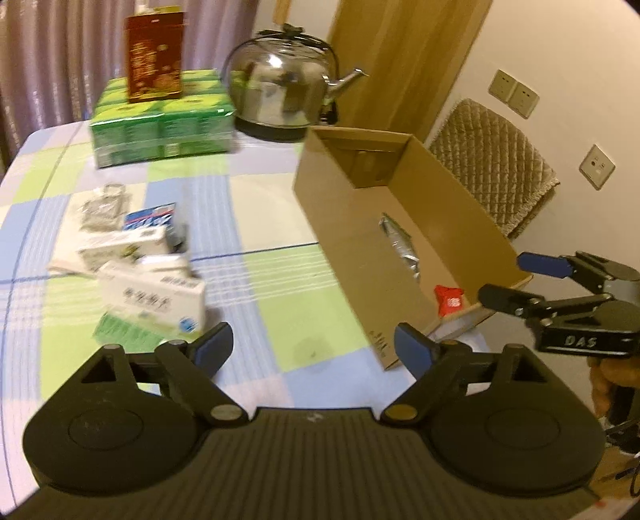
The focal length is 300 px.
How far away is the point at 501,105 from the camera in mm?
690

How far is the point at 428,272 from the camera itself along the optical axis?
46.9 centimetres

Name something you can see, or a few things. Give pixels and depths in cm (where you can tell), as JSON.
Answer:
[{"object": "silver-green pouch", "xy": [400, 244]}, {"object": "steel kettle", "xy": [279, 96], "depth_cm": 54.3}, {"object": "green tissue multipack", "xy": [159, 128], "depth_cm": 42.3}, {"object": "small red packet", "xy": [450, 298], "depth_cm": 41.2}, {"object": "red gift bag", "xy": [153, 60], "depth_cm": 36.5}, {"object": "open cardboard box", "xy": [344, 224], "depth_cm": 36.5}]

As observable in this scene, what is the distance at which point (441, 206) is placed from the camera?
47.0 cm

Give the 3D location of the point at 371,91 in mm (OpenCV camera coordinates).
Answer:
(161, -475, 761)

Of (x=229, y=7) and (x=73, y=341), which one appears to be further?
(x=229, y=7)

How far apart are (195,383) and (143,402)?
0.055ft

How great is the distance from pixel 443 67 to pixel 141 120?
34.52 inches

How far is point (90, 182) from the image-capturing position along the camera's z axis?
1.300 feet

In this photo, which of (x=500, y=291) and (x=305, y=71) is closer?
(x=500, y=291)

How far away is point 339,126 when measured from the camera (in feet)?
2.715

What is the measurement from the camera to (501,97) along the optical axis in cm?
68.3

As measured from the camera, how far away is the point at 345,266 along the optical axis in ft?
1.257

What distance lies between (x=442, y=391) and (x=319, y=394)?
264 mm

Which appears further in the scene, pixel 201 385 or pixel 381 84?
pixel 381 84

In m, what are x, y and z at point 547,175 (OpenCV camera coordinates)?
(0.595, -0.206, 0.573)

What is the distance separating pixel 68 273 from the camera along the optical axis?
296 mm

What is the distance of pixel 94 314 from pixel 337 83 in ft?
1.961
